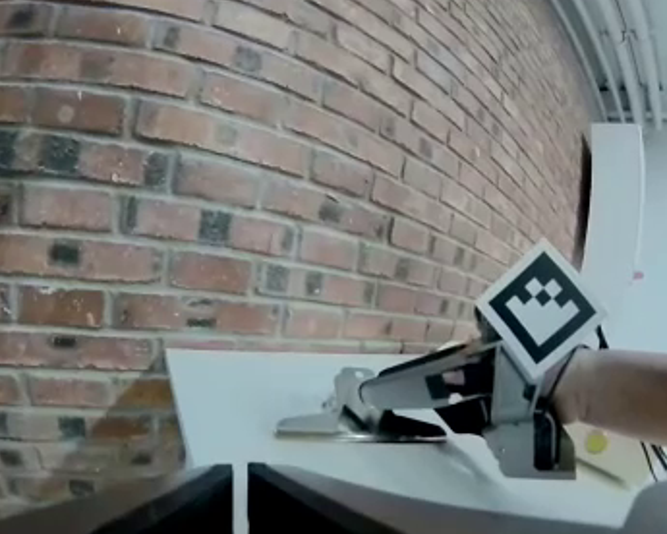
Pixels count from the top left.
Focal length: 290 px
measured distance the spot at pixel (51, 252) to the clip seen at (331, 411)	354 millimeters
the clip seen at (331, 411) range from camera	255 millimeters
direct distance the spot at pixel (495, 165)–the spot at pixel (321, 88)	554 millimeters
